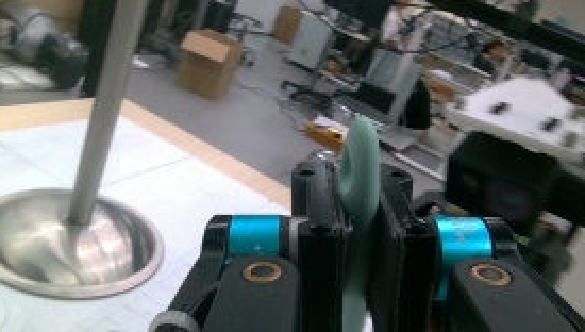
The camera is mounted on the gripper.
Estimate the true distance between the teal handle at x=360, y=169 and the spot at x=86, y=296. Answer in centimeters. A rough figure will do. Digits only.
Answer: 30
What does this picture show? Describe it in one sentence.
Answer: A black gripper with blue parts holds a green object near a table with a metal bowl on it, in a cluttered room that looks like a workshop or lab.
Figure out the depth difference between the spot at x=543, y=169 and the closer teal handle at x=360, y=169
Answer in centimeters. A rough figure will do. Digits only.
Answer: 8
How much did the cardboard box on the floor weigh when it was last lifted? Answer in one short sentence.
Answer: The photo can't show how much the box weighed.
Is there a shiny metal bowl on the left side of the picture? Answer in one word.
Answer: Yes
